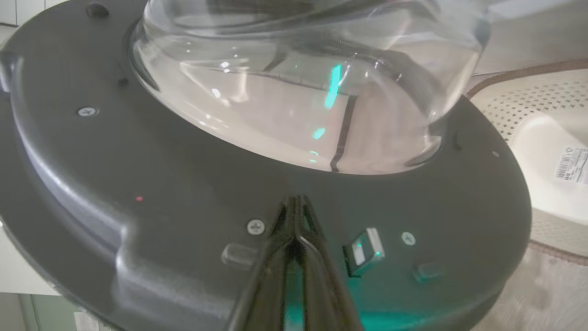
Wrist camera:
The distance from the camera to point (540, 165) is 411mm.
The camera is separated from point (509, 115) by 417mm.
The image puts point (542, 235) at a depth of 386mm.
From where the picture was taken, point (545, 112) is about 379mm away.
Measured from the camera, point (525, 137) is 438mm away.
